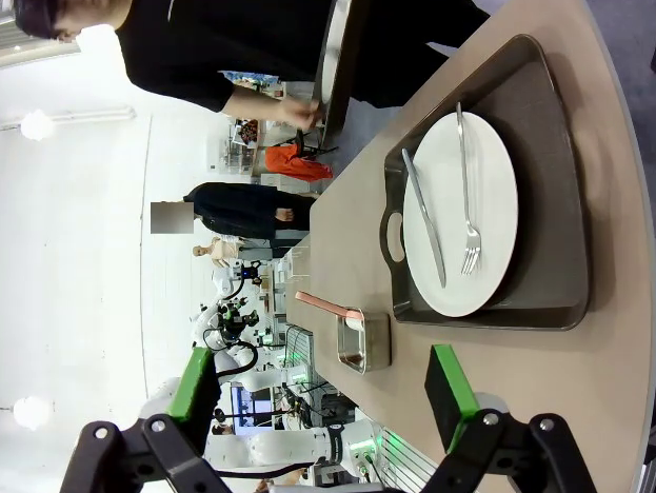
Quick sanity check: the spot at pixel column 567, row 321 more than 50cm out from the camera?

No

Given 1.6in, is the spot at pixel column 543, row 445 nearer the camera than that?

No

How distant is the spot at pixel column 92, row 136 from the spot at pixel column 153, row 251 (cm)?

158cm

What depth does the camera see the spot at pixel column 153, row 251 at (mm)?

4078mm

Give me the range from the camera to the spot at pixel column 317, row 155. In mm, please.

4209mm

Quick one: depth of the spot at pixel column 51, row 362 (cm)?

358cm

